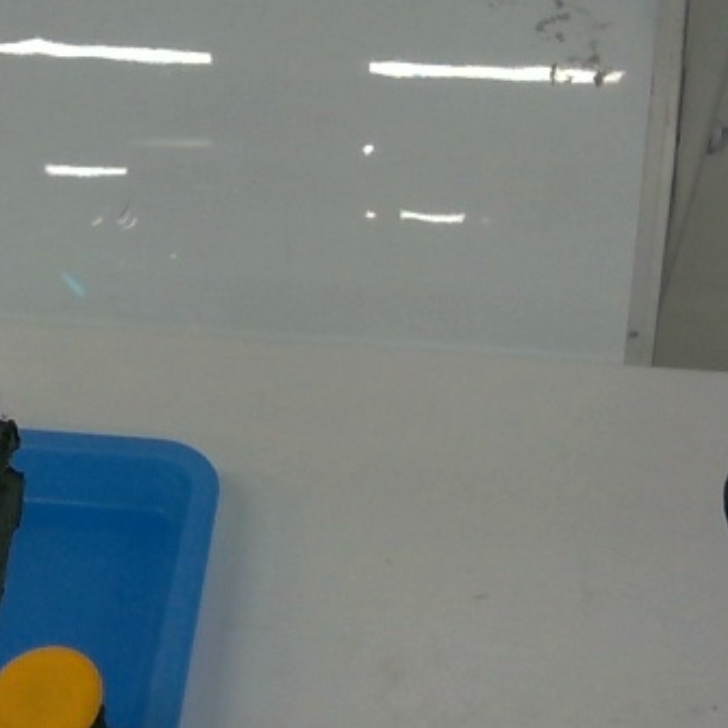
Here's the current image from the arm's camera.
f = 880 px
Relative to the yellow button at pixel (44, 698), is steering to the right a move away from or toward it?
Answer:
away from
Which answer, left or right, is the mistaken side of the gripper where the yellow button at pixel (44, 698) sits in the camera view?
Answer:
right
